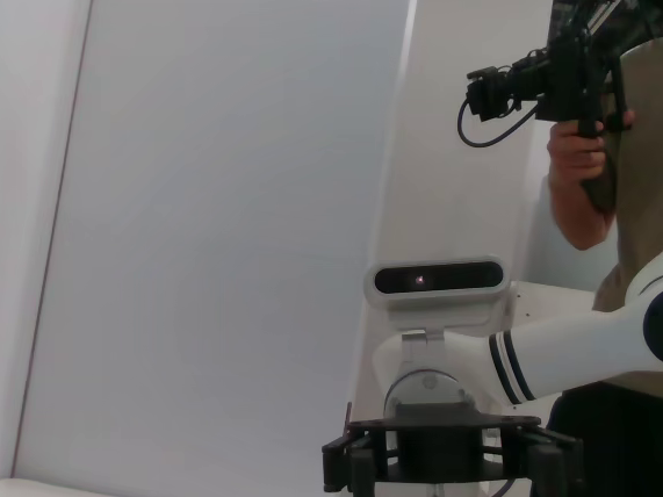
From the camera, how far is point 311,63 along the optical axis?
0.87m

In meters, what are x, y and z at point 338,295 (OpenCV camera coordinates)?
(0.008, 0.056, 0.838)

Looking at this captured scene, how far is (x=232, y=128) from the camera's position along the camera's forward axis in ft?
2.84

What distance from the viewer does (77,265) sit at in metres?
0.85

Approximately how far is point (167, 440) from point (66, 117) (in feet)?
1.34

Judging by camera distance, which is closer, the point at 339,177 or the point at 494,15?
the point at 339,177

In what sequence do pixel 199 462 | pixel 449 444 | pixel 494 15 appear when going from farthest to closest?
pixel 494 15, pixel 199 462, pixel 449 444

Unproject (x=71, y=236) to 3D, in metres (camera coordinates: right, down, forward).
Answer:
(-0.314, -0.015, 0.857)

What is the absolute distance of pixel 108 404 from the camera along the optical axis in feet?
2.74

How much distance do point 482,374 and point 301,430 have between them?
34.4 centimetres

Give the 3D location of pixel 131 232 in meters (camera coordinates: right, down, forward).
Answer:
(-0.241, -0.019, 0.856)

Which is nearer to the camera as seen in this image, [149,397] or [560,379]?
[560,379]

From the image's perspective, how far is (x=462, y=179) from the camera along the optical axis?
1319 millimetres

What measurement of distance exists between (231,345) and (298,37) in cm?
38.4

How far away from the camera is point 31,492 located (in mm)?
799

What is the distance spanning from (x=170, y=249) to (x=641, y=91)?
61.2 cm

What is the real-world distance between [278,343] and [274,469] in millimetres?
146

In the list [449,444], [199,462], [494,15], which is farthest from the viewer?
[494,15]

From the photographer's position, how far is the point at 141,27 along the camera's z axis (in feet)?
2.90

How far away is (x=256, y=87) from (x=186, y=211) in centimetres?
17.4

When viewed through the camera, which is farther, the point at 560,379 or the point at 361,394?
the point at 361,394

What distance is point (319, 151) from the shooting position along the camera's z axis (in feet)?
2.81

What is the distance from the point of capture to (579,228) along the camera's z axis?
3.002ft
